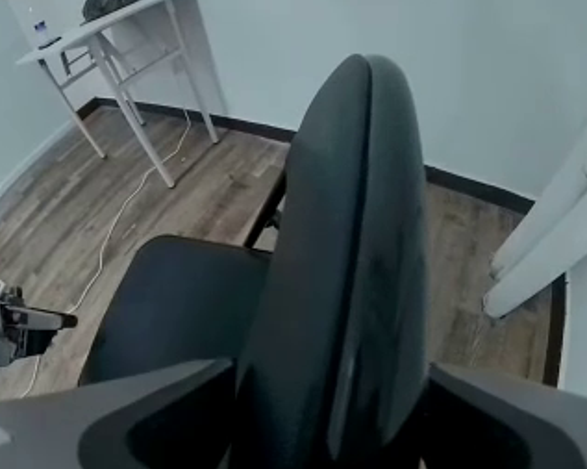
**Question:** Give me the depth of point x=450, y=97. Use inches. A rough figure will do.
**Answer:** 31 in

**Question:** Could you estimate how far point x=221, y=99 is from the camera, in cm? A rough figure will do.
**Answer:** 138 cm

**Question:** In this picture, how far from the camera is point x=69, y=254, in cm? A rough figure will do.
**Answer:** 122 cm

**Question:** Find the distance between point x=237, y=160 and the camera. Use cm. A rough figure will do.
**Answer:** 137 cm

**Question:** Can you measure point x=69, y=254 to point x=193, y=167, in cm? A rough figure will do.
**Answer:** 77 cm

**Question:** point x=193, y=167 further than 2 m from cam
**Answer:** No

